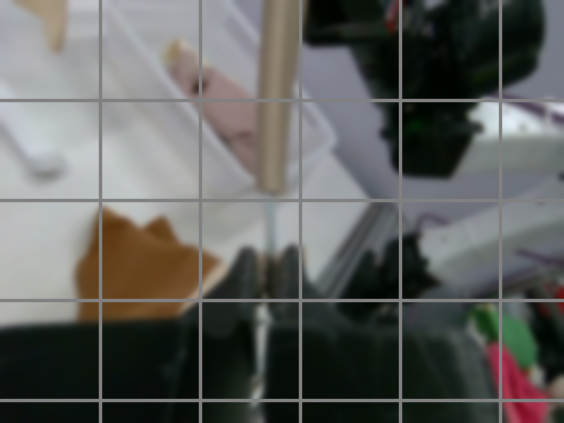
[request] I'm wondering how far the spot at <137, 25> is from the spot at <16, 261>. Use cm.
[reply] Approximately 37.8cm.
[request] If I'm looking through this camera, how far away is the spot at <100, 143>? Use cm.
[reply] It's 43.1cm away.
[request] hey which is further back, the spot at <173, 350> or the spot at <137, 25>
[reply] It would be the spot at <137, 25>.
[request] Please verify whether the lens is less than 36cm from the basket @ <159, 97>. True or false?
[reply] False
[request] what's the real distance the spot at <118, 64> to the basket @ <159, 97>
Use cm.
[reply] That's roughly 9.7cm.
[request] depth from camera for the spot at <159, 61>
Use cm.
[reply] Roughly 56.7cm from the viewpoint.
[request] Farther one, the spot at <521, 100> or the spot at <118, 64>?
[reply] The spot at <118, 64>, I'd say.
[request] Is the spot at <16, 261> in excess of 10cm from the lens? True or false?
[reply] True
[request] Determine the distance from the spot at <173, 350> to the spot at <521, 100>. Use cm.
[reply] About 38.5cm apart.
